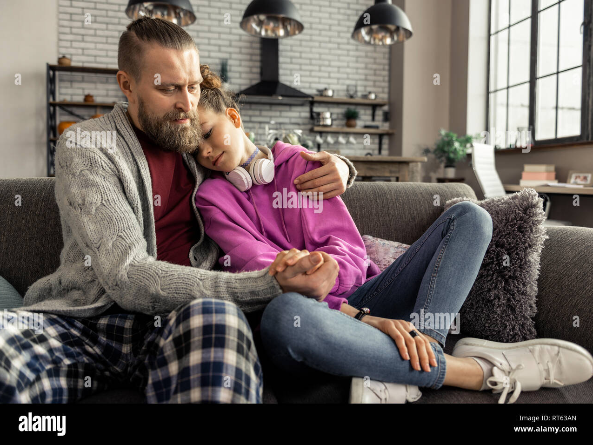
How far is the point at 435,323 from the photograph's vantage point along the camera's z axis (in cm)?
109

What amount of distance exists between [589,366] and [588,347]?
19cm

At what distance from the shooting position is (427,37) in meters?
5.69

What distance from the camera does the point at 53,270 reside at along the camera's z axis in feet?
4.76

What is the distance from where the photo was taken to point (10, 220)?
1.46 meters

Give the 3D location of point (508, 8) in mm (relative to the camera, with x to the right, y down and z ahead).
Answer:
(2408, -2437, 5123)

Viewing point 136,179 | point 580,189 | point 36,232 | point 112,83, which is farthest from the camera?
point 112,83

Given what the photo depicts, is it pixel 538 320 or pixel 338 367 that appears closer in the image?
pixel 338 367

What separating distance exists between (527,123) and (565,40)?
861 millimetres

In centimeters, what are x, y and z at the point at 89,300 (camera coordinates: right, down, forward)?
(-50, 19, 110)

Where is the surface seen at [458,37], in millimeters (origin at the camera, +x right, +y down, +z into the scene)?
(1991, -2273, 5538)

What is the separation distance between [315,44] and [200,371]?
561cm

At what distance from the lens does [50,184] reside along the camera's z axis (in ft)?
4.93

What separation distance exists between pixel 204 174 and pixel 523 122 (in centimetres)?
447

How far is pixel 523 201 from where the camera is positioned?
136cm

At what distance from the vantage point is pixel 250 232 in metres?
1.31

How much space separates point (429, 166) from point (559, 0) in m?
2.18

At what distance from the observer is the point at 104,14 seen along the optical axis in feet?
17.3

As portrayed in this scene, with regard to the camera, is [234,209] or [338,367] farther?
[234,209]

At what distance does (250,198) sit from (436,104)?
4969 millimetres

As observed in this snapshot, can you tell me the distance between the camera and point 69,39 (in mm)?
5257

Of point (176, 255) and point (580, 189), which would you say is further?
point (580, 189)
